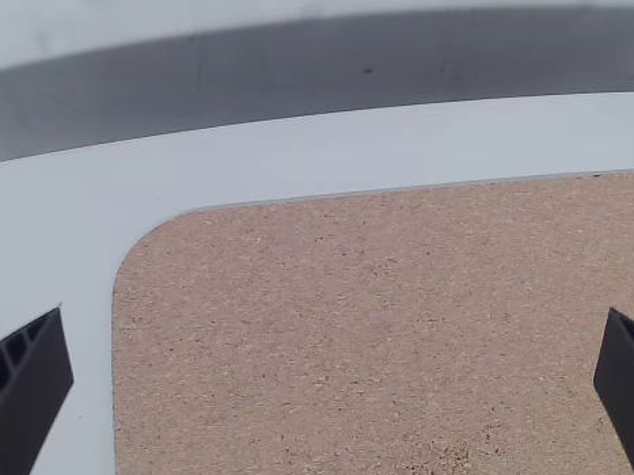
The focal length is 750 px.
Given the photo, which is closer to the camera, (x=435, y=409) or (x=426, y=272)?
(x=435, y=409)

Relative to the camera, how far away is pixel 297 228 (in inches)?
12.56

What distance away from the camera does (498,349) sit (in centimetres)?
28.9

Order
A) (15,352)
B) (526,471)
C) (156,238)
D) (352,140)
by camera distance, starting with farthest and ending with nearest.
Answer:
(352,140) > (156,238) > (526,471) > (15,352)

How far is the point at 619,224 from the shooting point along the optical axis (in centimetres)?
31.3

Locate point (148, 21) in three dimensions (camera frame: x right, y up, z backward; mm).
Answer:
(-152, 196, -635)

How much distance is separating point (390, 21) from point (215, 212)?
400mm

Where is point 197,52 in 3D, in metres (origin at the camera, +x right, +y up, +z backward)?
(-0.112, 0.174, -0.675)

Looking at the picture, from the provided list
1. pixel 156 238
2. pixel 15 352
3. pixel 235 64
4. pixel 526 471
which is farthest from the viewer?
pixel 235 64

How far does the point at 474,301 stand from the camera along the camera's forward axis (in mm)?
299

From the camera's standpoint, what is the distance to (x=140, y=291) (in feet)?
1.01

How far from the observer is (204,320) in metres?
0.30

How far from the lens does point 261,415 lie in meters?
0.28

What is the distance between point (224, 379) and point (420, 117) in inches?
5.95

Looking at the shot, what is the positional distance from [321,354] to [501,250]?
88 mm

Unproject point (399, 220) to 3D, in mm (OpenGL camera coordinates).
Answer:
(35, 7, -319)

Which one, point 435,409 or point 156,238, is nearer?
point 435,409

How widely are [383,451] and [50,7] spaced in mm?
514

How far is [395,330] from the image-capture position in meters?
0.30

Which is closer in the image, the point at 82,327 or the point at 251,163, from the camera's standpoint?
the point at 82,327

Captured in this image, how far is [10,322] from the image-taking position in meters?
0.31

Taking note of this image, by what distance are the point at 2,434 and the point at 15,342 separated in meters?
0.02
